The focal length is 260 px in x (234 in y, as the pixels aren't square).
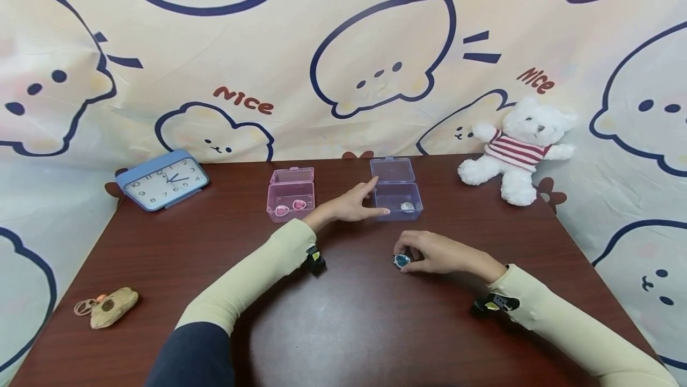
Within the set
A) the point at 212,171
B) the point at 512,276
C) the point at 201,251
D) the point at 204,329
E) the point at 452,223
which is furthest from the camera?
the point at 212,171

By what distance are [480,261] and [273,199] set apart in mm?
436

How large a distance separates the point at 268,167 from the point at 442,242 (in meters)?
0.473

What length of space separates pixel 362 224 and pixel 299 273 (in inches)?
6.81

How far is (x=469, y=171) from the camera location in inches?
24.41

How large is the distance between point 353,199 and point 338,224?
0.346ft

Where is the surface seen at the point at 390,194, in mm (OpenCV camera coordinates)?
(98, 1, 626)

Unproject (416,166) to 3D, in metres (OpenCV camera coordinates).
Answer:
(0.181, -0.084, 0.700)

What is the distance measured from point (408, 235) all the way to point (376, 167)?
21.0 centimetres

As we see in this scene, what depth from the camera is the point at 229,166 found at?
663 mm

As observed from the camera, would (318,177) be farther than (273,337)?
Yes

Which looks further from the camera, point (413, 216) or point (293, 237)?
point (413, 216)

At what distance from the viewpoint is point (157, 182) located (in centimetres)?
53.6

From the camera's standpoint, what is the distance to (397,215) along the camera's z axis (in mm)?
574

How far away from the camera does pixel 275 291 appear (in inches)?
18.28

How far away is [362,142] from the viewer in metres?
0.659

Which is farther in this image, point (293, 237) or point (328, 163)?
point (328, 163)

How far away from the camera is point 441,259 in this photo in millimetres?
432

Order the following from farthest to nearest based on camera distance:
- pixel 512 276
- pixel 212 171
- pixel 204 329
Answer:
pixel 212 171 > pixel 512 276 > pixel 204 329

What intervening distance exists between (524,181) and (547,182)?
0.105 meters

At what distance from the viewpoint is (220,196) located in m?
0.604

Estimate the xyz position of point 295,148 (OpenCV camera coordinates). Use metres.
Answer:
(-0.140, -0.129, 0.662)

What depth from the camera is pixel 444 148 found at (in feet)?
2.340
